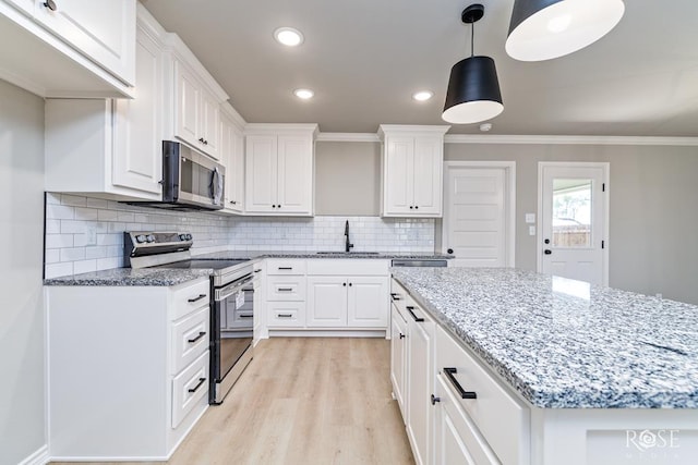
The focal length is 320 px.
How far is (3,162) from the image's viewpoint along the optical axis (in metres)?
1.41

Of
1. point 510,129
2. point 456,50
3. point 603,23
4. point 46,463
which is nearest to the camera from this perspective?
point 603,23

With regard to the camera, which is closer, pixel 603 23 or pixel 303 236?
pixel 603 23

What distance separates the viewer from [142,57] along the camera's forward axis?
181cm

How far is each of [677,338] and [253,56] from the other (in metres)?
2.55

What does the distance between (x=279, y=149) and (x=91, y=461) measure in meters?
2.98

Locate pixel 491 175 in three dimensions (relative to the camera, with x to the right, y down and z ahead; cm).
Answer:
(183, -73, 412)

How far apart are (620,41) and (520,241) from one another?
8.04ft

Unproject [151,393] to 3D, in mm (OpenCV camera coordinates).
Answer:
(-988, 805, 1598)

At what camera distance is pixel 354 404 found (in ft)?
6.99

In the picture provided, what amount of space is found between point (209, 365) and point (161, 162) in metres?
1.32

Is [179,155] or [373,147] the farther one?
[373,147]

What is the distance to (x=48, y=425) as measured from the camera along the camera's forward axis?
1.58 m

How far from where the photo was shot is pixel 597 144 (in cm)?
406

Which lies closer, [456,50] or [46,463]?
[46,463]

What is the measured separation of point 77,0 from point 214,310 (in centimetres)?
162

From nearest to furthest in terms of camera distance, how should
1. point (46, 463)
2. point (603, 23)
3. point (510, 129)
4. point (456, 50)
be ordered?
point (603, 23), point (46, 463), point (456, 50), point (510, 129)

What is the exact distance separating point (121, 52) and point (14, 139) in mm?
631

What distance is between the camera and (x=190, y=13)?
1.82 meters

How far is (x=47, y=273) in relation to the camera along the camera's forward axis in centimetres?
160

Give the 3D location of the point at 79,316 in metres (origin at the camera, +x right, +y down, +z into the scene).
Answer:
(-1.33, 0.41, 1.58)

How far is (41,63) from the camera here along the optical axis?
1.29m

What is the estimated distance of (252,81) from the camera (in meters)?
2.61
